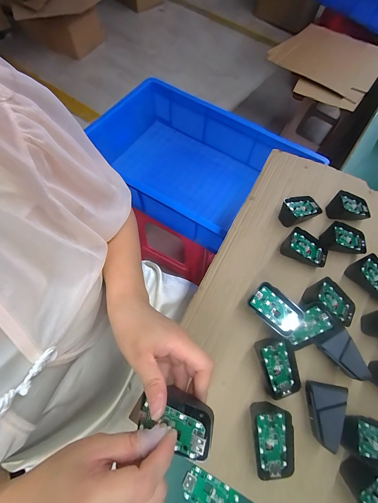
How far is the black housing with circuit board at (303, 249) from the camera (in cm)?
36.3
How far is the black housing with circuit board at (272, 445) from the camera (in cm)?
25.6
